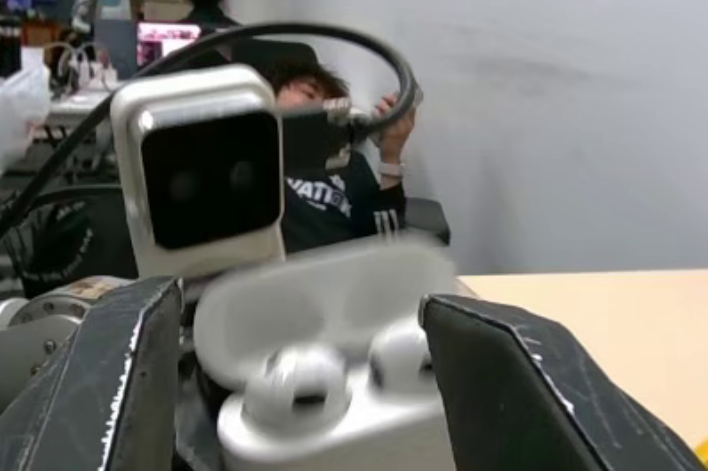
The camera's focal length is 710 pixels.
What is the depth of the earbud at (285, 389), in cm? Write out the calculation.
True span ≈ 2.2 cm
Edges: (245, 393), (346, 385)
Span in the image = sqrt((346 - 245)^2 + (393 - 385)^2) = 101 px
Distance = focal length * true span / span in the image = 710 * 2.2 / 101 = 15.5 cm
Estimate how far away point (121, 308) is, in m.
0.079
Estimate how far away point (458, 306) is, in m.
0.089
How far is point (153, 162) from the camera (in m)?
0.185
